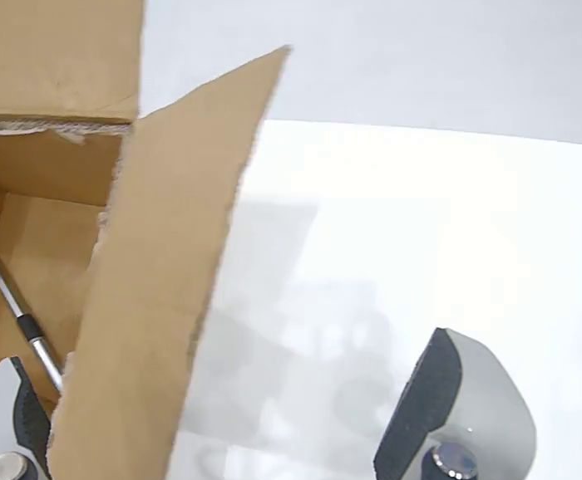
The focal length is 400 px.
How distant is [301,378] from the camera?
0.337 metres

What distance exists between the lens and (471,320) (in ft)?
1.074

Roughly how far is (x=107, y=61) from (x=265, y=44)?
107.9 centimetres

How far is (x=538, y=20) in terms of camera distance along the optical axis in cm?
108.9

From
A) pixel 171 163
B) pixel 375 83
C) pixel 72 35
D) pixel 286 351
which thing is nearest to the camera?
pixel 171 163

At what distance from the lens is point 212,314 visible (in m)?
0.370

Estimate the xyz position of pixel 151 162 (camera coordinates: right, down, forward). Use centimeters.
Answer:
(-7.3, -3.8, 20.8)

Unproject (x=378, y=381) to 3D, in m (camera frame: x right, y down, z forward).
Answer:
(0.070, 0.118, 0.325)

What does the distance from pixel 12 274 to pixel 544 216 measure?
1.715ft

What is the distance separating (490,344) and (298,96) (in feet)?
3.180

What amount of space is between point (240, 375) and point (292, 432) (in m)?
0.067

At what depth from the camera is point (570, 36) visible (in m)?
1.058

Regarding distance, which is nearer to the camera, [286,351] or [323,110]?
[286,351]

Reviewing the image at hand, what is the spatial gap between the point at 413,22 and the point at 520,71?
0.960 feet

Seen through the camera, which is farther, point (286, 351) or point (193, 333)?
point (286, 351)

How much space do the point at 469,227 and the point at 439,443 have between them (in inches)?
11.69

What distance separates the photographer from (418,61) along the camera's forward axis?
1.120m

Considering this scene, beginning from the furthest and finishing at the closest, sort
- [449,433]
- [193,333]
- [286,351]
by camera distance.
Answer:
[286,351] → [193,333] → [449,433]

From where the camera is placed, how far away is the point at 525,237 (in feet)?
1.116

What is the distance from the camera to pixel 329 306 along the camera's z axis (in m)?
0.351

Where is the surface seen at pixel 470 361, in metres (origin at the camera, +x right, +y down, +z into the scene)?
(0.040, 0.028, 0.093)

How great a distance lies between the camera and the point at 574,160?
35.1cm
